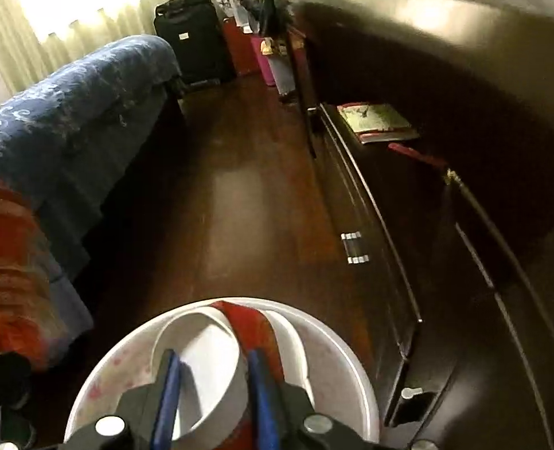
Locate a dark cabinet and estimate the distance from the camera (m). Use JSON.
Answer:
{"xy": [502, 233], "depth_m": 0.142}

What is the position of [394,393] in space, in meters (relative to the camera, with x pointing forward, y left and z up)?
(0.367, -0.146, -0.191)

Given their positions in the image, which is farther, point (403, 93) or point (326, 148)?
point (326, 148)

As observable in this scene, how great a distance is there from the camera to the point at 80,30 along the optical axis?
2.358 m

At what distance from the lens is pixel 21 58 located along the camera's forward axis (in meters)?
2.366

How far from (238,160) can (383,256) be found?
1.119 meters

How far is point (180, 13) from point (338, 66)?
203.0 centimetres

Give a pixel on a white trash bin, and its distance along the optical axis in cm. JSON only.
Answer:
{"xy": [352, 376], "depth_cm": 20.7}

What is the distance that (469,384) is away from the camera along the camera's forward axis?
18.2cm

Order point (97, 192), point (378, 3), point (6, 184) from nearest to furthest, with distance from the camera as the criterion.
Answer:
point (378, 3) < point (6, 184) < point (97, 192)

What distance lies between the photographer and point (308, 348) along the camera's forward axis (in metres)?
0.254

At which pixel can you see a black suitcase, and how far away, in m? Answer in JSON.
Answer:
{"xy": [195, 38], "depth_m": 2.261}

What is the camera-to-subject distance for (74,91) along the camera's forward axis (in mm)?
810

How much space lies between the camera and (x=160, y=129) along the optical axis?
1673 millimetres

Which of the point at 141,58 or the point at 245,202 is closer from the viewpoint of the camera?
the point at 245,202

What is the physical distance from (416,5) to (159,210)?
1.226m

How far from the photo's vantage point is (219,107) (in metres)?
2.102

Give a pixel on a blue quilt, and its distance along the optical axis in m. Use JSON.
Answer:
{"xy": [14, 147], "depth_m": 0.572}

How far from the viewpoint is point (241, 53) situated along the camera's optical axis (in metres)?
2.419

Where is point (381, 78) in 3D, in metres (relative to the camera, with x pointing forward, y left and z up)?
(0.273, -0.092, 0.125)

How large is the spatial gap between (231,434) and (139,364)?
0.195 metres
